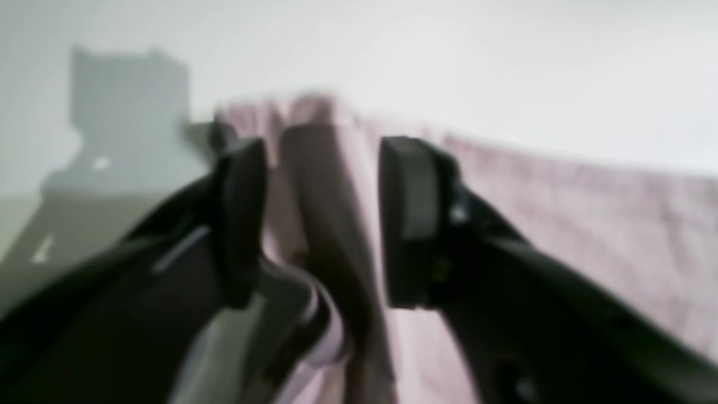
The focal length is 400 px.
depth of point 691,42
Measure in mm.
207 mm
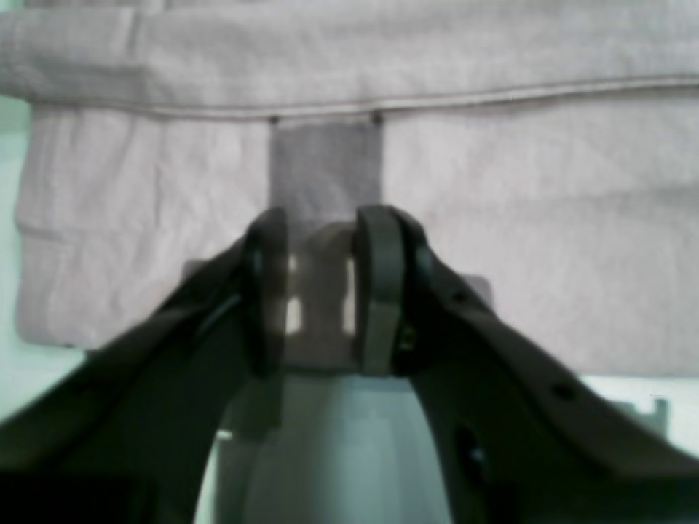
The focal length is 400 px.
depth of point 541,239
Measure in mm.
125 mm
